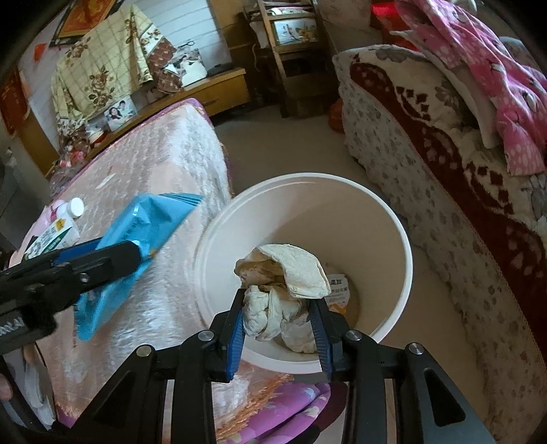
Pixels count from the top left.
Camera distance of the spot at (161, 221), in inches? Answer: 4.6 in or so.
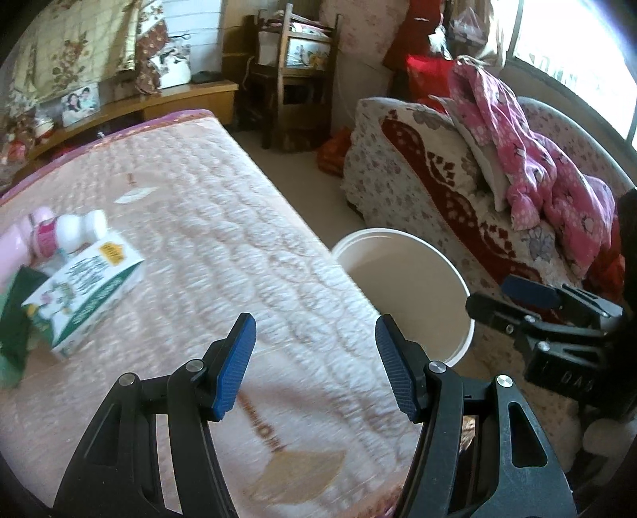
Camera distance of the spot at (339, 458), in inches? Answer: 5.1 in or so.
